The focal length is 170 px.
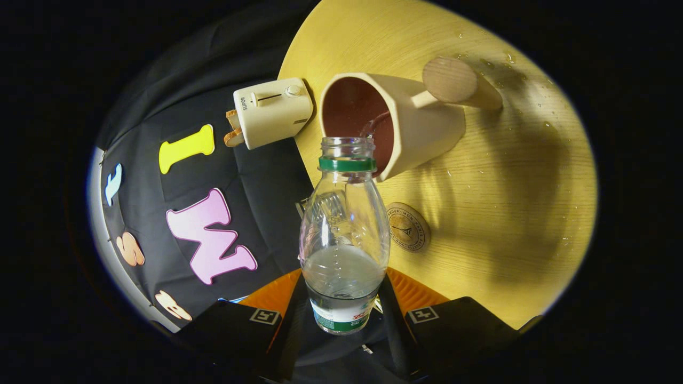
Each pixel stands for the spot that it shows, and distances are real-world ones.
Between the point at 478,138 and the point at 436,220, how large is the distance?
0.467 feet

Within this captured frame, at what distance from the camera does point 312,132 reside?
44.4 centimetres

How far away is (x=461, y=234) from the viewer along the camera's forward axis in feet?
0.627

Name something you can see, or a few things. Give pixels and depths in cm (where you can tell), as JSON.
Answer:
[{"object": "toaster", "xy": [272, 112], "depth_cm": 28.9}, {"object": "cream cup", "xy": [389, 122]}, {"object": "coaster", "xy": [408, 226], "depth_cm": 27.4}]

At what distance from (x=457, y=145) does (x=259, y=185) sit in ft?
2.111

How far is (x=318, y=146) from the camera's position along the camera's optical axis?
0.458 m

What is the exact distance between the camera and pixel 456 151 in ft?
0.507

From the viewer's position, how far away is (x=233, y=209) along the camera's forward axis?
0.561 metres

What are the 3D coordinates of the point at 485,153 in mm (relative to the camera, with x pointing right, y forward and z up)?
(137, 125, 51)

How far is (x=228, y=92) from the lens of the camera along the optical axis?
571 millimetres

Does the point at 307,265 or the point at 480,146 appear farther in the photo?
the point at 480,146

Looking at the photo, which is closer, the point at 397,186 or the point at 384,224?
the point at 384,224

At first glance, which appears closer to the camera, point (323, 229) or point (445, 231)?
point (323, 229)

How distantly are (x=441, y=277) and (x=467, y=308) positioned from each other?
0.240 metres

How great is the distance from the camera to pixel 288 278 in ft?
0.394

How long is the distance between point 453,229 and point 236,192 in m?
0.678

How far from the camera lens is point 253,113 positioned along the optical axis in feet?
0.877

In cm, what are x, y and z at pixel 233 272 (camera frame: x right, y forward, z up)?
(-43.5, 52.2, -32.8)
